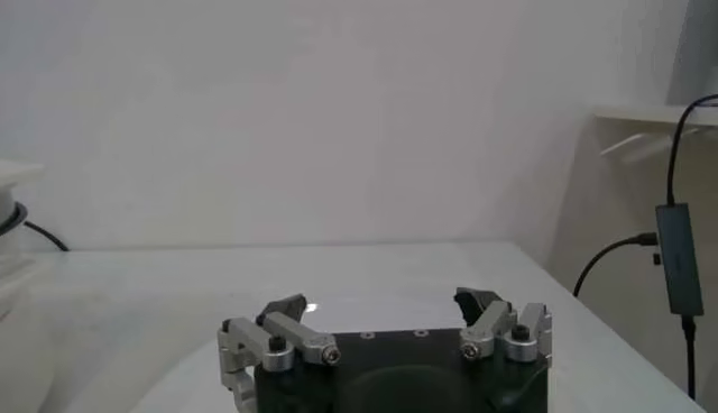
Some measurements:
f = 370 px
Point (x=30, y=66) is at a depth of 51cm.
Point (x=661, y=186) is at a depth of 52cm.
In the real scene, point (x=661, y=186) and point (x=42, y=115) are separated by 90cm, point to point.
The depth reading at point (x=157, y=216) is 58cm.
